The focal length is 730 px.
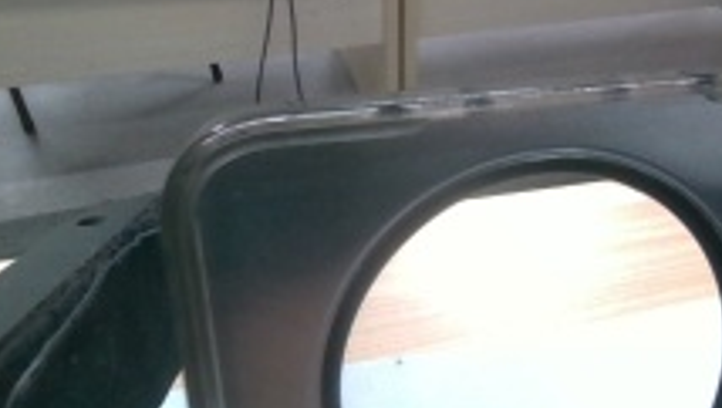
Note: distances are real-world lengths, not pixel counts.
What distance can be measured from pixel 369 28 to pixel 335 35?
64 mm

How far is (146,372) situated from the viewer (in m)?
0.085

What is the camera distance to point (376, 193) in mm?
76

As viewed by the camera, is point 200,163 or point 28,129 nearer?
point 200,163

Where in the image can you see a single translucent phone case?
(534,362)

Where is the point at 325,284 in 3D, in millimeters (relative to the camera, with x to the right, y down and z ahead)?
(-3, 9, 79)

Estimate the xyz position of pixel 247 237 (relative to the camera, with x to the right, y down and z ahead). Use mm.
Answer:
(-11, 3, 78)

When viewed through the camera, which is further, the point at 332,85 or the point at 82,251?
the point at 332,85

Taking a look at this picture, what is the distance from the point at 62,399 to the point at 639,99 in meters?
0.063

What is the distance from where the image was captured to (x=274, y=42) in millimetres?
1323

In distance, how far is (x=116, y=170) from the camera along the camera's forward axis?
5.190 ft

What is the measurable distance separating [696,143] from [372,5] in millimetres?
1299

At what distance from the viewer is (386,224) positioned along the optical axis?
7.7 cm

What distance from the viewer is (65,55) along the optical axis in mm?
1258

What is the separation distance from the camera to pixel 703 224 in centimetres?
7.6

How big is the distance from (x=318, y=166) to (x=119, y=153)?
164.1 cm

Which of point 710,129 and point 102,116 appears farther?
point 102,116

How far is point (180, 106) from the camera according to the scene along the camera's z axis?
1.780 m
